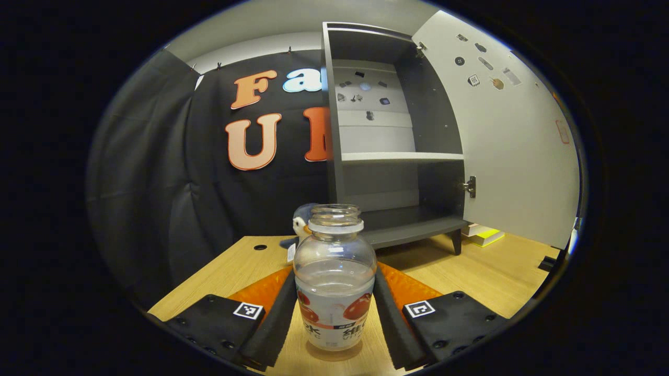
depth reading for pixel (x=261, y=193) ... 79 cm
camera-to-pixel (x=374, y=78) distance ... 62 cm
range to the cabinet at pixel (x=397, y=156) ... 34 cm
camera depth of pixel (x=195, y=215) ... 67 cm
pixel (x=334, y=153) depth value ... 33 cm
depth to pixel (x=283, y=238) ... 75 cm
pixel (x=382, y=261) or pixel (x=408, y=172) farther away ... pixel (x=408, y=172)
